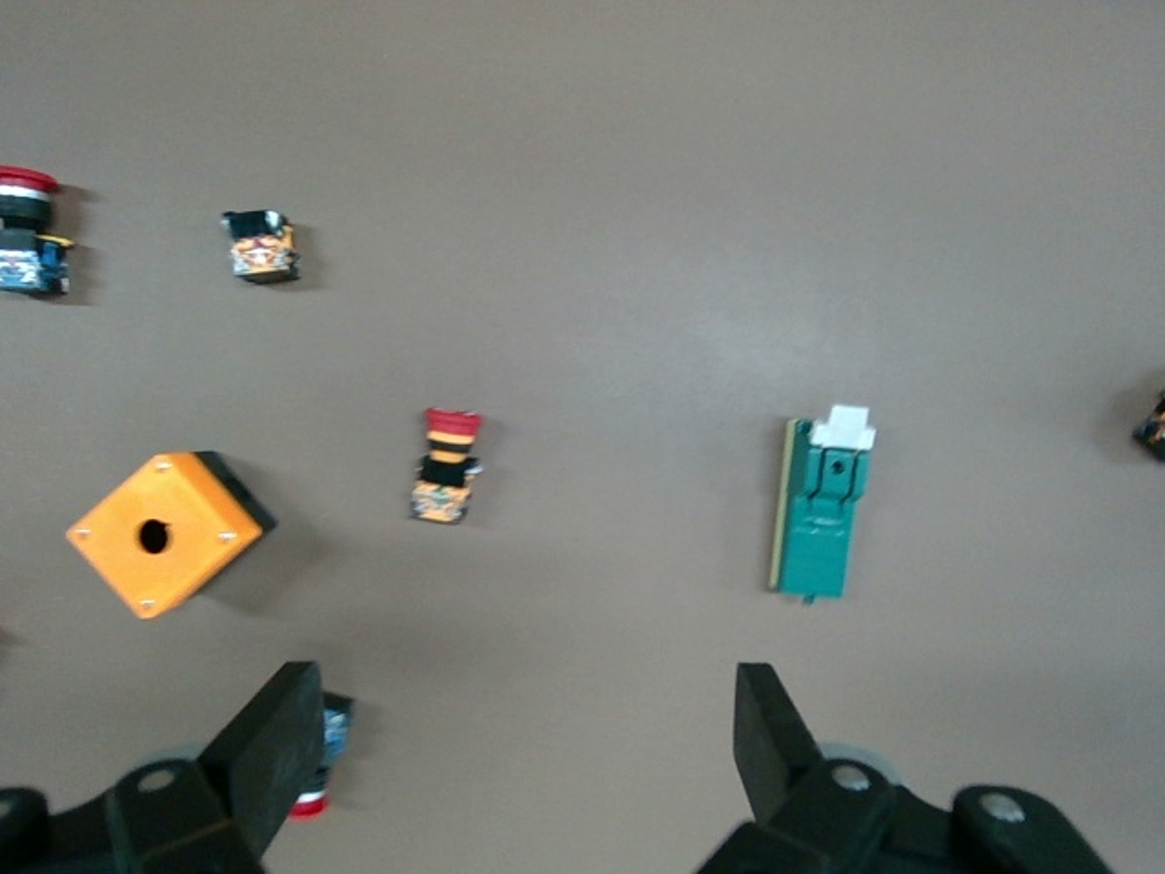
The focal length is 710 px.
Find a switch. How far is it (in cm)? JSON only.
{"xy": [821, 508], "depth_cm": 47.5}
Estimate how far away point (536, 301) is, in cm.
49.3
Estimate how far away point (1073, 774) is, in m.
0.52
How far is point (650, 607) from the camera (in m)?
0.50
